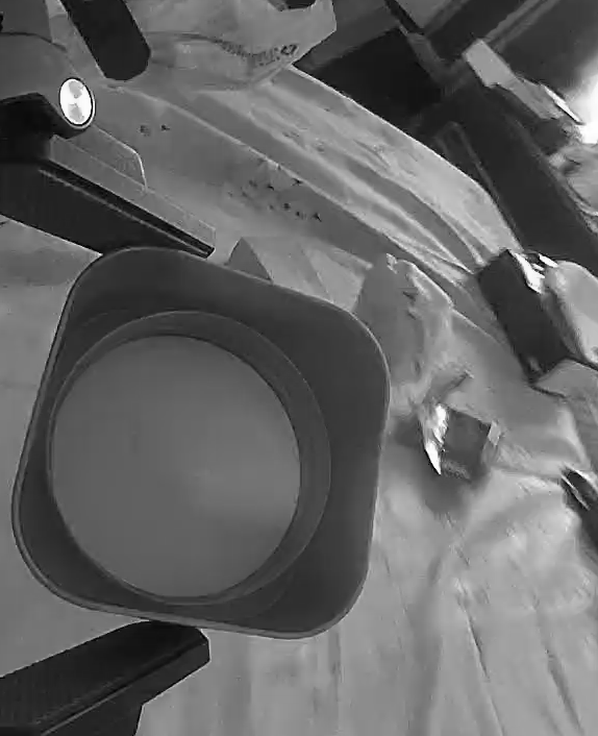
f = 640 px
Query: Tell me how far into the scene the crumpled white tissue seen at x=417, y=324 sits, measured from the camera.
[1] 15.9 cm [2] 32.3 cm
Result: 2
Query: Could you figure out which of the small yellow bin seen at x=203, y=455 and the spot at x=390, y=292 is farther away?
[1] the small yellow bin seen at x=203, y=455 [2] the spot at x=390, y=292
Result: 2
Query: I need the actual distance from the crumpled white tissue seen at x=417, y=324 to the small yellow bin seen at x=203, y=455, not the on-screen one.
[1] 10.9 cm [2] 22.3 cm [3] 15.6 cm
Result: 2
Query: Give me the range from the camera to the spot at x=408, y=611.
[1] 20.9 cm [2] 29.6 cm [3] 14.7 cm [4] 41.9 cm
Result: 2
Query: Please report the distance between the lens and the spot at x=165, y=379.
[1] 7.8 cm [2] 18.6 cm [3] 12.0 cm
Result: 3
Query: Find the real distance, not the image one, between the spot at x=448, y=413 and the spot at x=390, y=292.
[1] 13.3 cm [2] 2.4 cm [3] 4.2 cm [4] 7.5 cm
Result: 1
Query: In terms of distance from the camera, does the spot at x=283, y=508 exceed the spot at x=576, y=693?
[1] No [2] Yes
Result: 1
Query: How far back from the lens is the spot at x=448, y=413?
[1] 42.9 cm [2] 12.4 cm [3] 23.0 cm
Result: 1
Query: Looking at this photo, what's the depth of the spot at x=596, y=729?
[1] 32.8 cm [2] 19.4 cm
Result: 1
